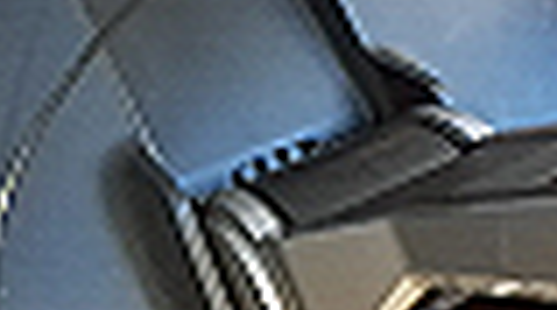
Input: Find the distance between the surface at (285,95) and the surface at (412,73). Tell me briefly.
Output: Somewhere around 9.3 cm.
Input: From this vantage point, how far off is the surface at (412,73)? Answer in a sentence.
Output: The depth is 48.7 cm.
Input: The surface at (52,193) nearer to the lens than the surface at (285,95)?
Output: Yep.
